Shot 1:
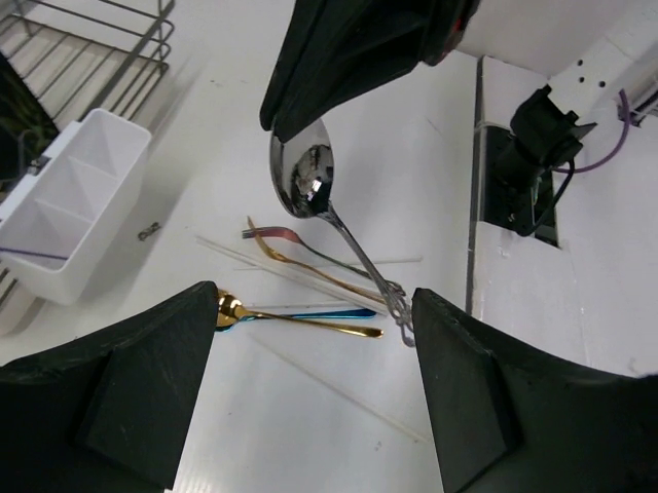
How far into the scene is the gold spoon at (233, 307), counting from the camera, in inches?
17.0
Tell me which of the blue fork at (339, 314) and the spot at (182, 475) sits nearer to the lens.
spot at (182, 475)
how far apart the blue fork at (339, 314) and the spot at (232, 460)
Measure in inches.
7.1
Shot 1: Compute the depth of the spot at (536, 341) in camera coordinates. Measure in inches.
19.2
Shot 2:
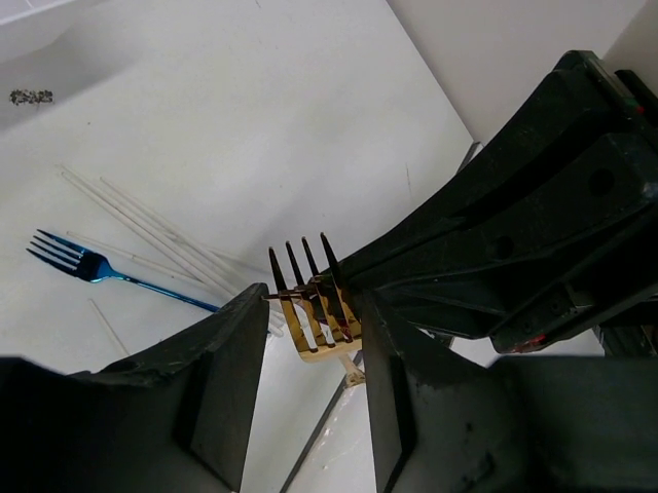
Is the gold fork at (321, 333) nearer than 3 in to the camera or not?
no
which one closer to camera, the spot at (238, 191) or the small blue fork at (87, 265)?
small blue fork at (87, 265)
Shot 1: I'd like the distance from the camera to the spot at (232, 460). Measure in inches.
14.4
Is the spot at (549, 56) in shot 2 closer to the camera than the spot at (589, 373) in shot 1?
no
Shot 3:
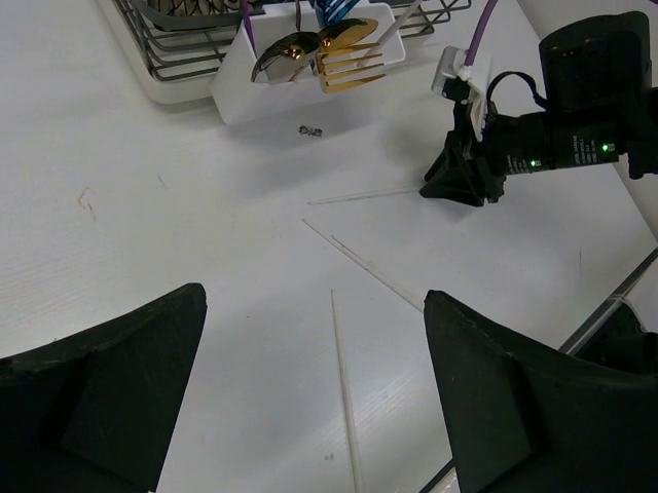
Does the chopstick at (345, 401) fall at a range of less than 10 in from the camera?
no
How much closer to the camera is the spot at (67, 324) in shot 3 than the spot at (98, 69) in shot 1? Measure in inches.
8.1
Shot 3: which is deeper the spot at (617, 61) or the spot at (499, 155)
spot at (499, 155)
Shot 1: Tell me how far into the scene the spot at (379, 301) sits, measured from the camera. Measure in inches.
18.6
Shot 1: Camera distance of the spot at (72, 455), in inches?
2.7
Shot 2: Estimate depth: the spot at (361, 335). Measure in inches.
5.7
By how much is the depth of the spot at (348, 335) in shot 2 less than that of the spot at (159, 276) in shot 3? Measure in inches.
7.5
